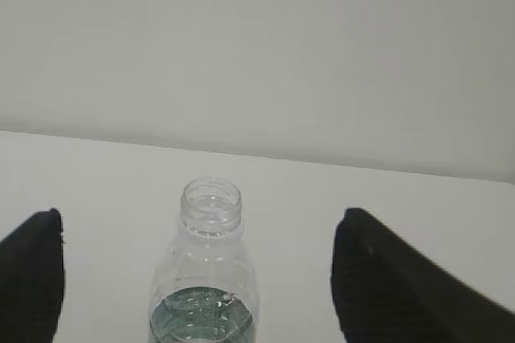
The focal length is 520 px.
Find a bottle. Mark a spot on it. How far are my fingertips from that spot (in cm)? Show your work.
Where the fingertips would meet: at (195, 228), depth: about 12.1 cm
Bottle: at (204, 304), depth: about 26.1 cm
Ahead = object depth - fingertip depth = 26.1 - 12.1 = 14.0 cm
Right of the fingertips: about 0.3 cm
Down from the fingertips: about 6.8 cm
Total distance = sqrt(ahead^2 + right^2 + down^2) = sqrt(14.0^2 + 0.3^2 + 6.8^2) = 15.6 cm
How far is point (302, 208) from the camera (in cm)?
52.2
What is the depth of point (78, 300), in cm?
40.2
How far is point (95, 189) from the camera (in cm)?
53.0
